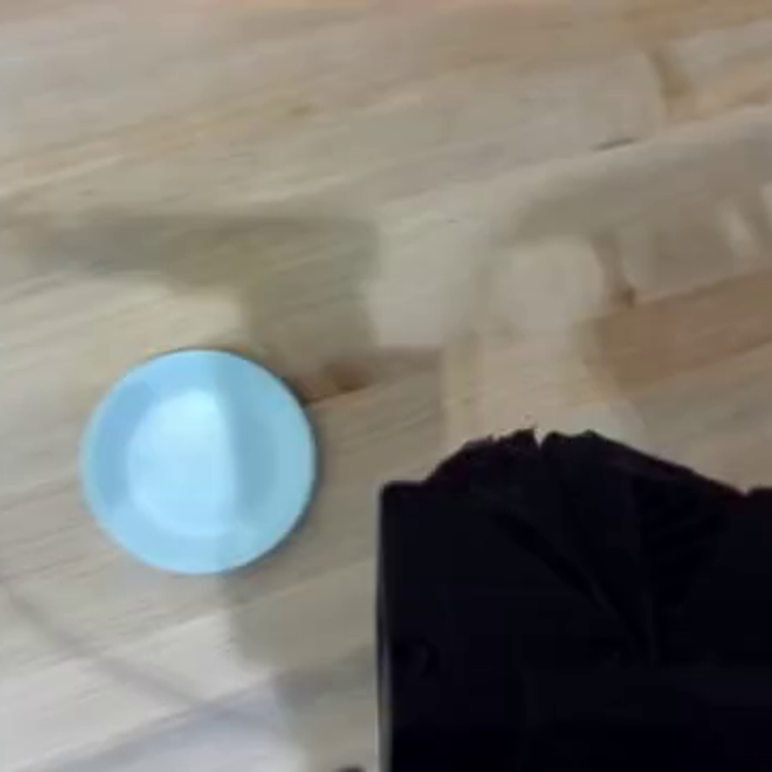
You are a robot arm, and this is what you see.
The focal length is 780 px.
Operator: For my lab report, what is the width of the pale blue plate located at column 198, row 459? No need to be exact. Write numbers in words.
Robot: twelve centimetres
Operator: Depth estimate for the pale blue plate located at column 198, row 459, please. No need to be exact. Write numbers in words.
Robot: forty centimetres
